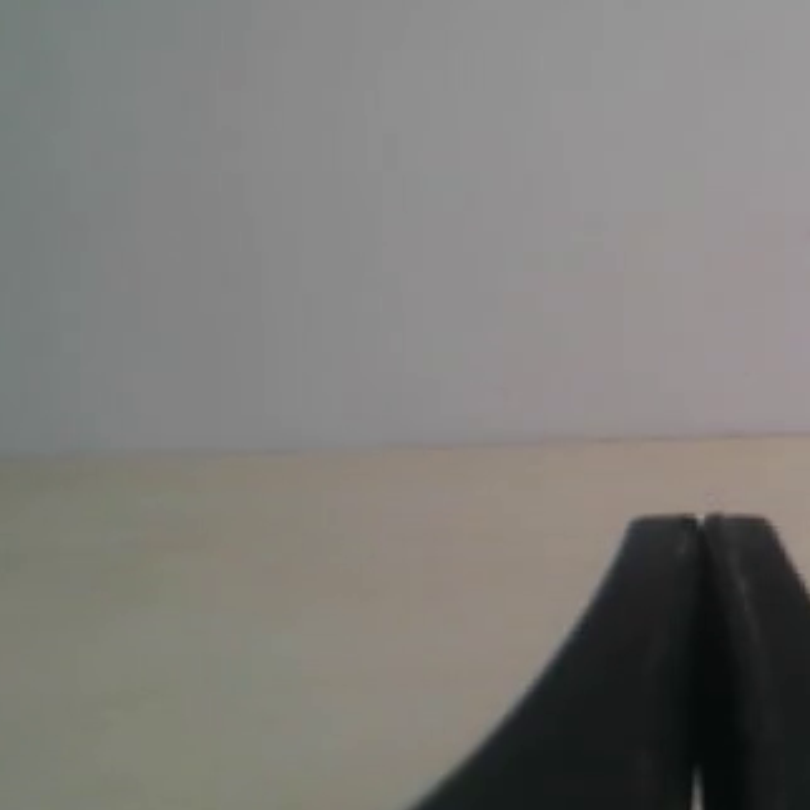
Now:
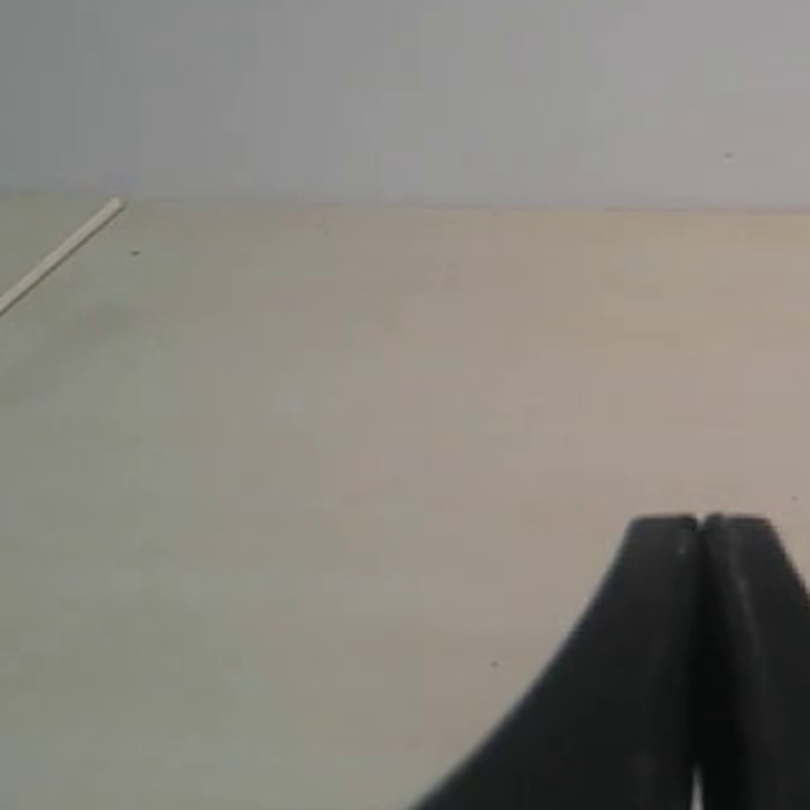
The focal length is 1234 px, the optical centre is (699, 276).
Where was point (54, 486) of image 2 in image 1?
out of view
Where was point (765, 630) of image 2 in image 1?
on the gripper
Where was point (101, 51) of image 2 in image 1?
out of view
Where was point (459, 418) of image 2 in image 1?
[215, 706]
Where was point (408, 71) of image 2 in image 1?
[168, 331]
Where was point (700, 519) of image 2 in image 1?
on the gripper
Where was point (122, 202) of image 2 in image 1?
out of view
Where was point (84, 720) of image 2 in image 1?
out of view
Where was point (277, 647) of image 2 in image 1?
out of view
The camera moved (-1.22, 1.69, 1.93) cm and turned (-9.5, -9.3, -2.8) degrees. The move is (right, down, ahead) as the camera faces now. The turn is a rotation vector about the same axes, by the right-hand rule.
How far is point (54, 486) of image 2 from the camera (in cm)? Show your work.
Same point in image 1: out of view, so can't triangulate
Depth by eye ≈ 47.4 cm
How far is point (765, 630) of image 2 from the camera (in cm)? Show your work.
Same point in image 1: it moves with the camera, so can't triangulate
Depth by eye ≈ 9.2 cm
